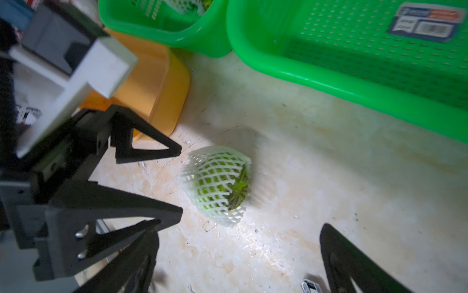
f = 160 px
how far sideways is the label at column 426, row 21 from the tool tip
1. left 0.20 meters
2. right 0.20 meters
2.
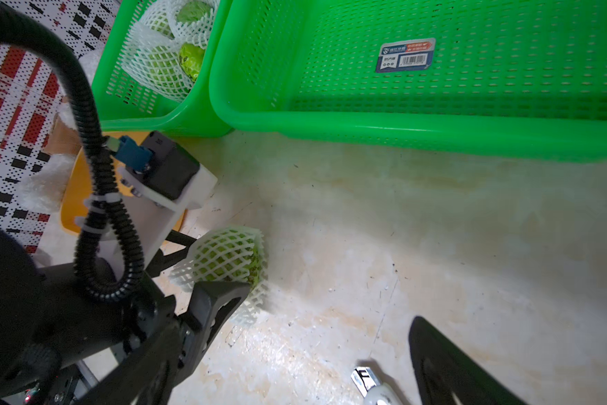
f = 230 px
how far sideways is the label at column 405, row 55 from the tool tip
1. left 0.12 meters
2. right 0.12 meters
2.
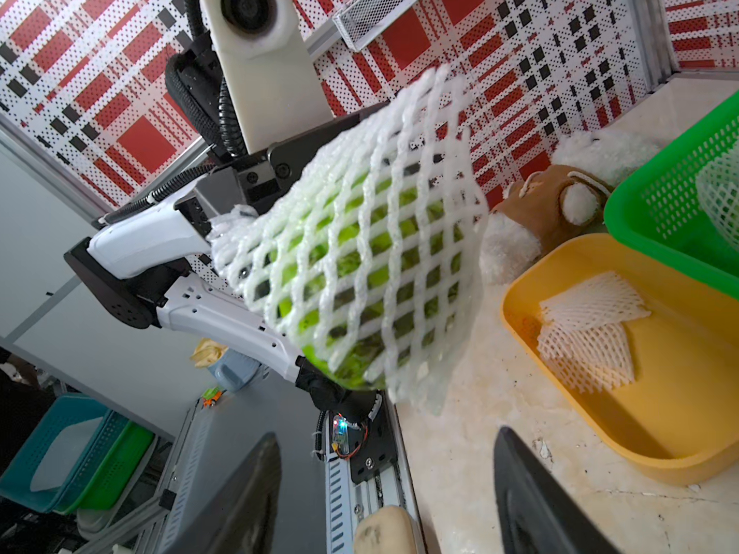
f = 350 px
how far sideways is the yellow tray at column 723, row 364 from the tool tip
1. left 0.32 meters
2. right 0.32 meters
2.
